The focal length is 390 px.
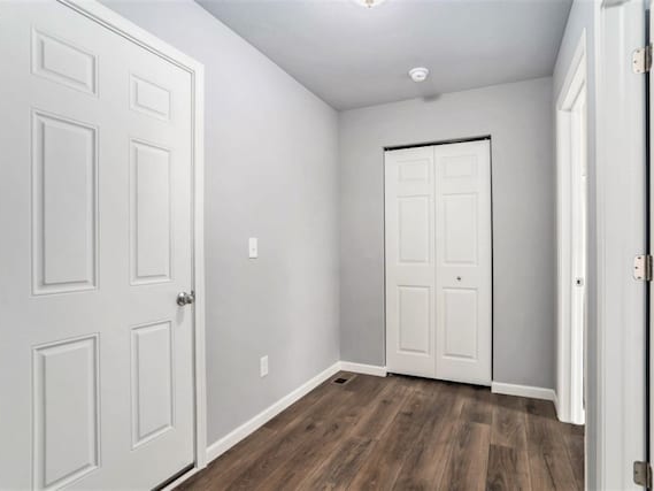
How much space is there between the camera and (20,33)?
4.46ft

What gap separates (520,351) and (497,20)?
2.30 meters

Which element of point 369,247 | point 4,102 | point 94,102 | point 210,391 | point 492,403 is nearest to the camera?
point 4,102

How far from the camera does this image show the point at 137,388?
1.77 m

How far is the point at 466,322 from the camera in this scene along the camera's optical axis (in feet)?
10.5

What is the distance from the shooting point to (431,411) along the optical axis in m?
2.72

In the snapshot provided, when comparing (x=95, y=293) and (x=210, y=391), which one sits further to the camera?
(x=210, y=391)

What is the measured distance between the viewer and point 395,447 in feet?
7.33

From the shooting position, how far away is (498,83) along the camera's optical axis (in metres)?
3.00

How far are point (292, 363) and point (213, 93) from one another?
1911 millimetres

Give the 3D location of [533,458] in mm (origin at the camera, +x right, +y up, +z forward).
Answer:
(1121, -1151, 2085)

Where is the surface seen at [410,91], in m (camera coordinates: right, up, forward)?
(0.68, 1.25, 3.17)

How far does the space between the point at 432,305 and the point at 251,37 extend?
7.98 ft

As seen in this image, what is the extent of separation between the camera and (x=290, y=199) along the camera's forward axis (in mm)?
2928

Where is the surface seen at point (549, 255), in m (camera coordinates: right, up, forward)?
(1.67, -0.08, 2.87)

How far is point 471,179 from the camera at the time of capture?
10.4 feet

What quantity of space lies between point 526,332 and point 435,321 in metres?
0.72

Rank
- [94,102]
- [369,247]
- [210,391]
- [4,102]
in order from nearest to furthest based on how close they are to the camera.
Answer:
[4,102], [94,102], [210,391], [369,247]

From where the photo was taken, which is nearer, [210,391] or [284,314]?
[210,391]

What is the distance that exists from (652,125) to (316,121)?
2435mm

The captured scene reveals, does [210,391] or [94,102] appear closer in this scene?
[94,102]

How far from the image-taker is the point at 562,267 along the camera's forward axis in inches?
97.7

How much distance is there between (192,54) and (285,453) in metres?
2.20
